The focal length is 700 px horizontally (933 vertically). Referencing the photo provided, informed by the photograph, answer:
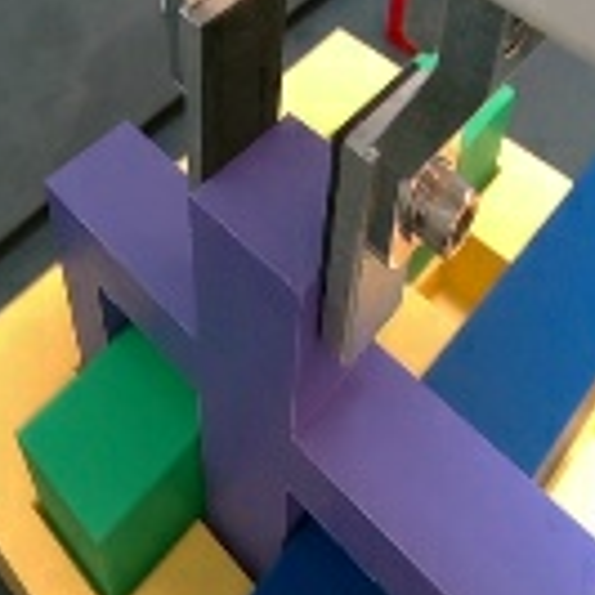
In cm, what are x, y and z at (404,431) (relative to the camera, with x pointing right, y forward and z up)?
(2.3, 15.5, -2.2)

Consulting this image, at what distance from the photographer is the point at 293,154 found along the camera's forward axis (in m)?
0.15

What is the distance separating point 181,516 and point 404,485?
3.06 inches

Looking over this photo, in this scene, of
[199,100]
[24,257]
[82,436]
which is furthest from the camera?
[24,257]

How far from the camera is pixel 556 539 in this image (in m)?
0.14

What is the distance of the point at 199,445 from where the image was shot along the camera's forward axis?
189 mm

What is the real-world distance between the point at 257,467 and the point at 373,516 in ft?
0.12

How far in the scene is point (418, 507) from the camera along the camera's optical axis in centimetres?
14.5

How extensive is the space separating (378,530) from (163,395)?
0.247ft

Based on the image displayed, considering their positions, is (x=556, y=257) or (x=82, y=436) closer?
(x=82, y=436)

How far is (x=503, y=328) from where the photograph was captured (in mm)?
212

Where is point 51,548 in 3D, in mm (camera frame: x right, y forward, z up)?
(-73, 199, -56)

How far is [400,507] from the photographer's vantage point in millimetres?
144

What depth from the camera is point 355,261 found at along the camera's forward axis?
4.72 inches

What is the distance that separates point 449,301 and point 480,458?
0.14m

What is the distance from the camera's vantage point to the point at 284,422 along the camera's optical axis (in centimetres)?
15.1

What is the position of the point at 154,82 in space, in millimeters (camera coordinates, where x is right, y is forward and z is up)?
(-77, 381, 86)

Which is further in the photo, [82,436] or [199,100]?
[82,436]

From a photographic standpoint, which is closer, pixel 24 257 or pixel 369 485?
pixel 369 485

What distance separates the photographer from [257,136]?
151mm

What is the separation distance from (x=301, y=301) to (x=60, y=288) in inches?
5.98

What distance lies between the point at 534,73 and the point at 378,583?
0.33 metres

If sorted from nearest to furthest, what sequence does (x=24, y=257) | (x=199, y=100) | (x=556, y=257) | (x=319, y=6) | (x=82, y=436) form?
(x=199, y=100) < (x=82, y=436) < (x=556, y=257) < (x=24, y=257) < (x=319, y=6)
